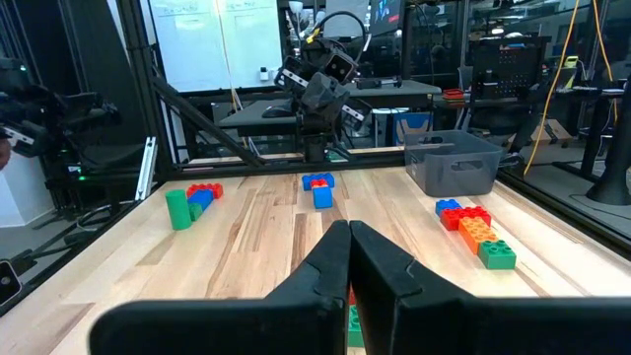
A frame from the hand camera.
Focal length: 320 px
### Which way is the long blue block at (446, 203), left or right of the gripper jaws?
right

### The long blue block at (446, 203) — depth, in cm?
51.7 cm

